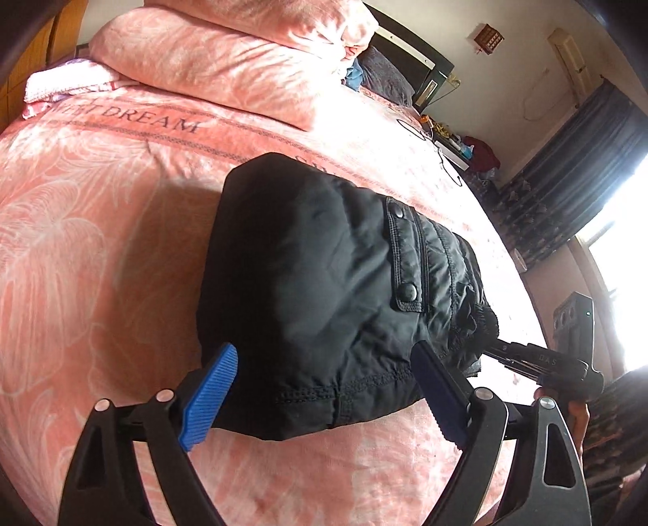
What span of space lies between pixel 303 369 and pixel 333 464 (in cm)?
12.4

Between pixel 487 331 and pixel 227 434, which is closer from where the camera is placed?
pixel 227 434

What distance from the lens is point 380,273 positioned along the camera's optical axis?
204mm

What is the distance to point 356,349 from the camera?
15.6 cm

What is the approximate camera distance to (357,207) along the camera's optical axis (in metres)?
0.217

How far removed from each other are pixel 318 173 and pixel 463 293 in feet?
0.683

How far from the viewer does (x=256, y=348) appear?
0.131m

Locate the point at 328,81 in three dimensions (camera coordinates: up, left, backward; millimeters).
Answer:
(419, -11, -418)

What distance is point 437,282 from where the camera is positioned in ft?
0.785

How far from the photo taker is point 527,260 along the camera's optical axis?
5.941 feet

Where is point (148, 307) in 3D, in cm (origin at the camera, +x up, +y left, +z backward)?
(-2.7, 14.5, -16.7)

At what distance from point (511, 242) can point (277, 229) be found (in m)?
2.681

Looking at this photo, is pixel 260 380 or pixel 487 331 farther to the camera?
pixel 487 331

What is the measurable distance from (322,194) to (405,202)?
347mm

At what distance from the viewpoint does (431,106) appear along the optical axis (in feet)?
4.882

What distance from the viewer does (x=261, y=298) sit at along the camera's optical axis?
0.144 metres

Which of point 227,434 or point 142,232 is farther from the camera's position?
point 142,232
